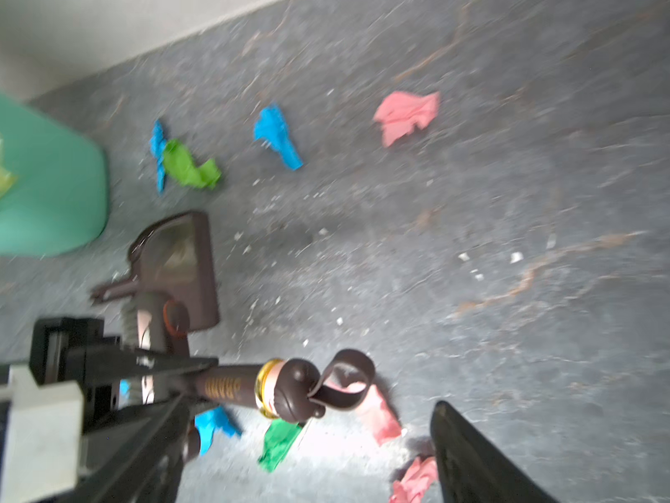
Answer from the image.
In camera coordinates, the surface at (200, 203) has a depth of forty-one centimetres.
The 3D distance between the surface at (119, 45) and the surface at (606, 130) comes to seventy-one centimetres.
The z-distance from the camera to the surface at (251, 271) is thirty-seven centimetres.
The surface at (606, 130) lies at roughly thirty centimetres from the camera.
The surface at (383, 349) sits thirty-two centimetres from the camera.
